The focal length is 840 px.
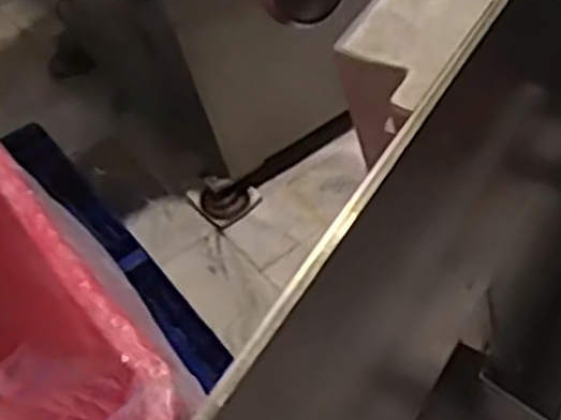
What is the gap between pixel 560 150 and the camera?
2.182ft

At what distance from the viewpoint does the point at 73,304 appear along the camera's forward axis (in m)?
0.544

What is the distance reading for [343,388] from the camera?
1.925ft

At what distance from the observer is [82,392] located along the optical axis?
0.566m

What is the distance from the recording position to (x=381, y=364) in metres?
0.604

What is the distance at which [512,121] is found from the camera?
655 millimetres

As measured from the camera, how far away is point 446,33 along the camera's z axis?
34.6 centimetres

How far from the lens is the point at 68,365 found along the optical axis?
1.832 feet
